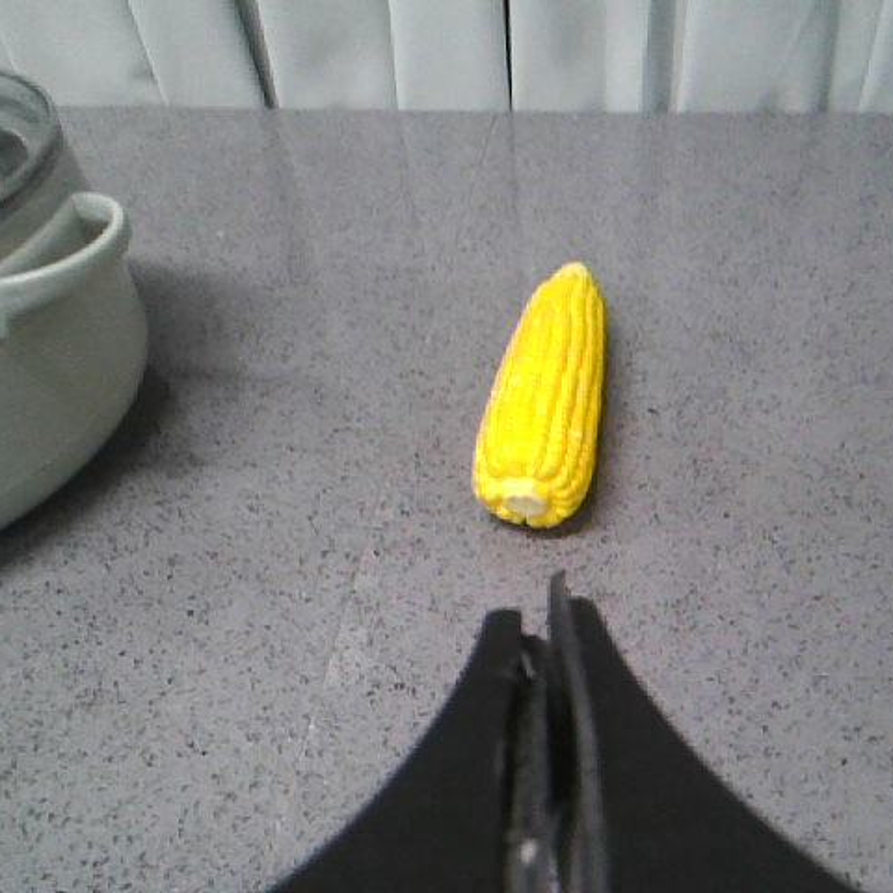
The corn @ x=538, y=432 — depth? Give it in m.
0.378
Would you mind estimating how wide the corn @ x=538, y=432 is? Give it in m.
0.048
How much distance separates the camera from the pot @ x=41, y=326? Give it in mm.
364
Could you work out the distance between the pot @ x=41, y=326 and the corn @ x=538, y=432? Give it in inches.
7.9
